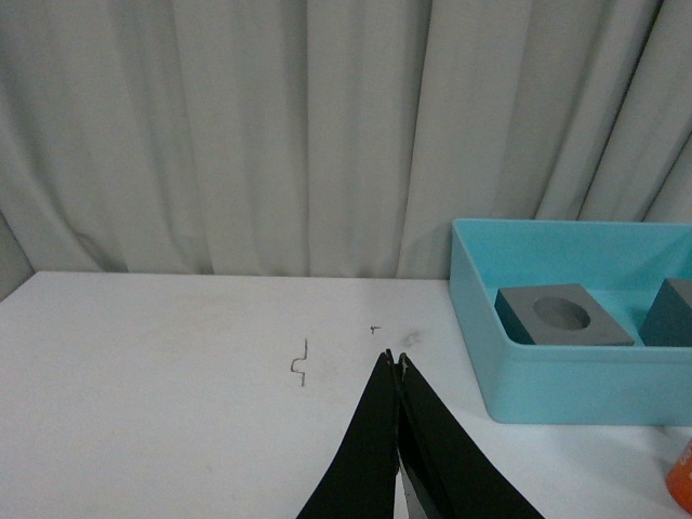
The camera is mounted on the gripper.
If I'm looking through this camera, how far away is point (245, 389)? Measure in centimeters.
43.0 cm
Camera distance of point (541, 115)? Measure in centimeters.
47.4 cm
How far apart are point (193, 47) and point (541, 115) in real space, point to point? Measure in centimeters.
37.3 cm
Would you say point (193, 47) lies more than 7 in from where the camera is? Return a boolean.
true
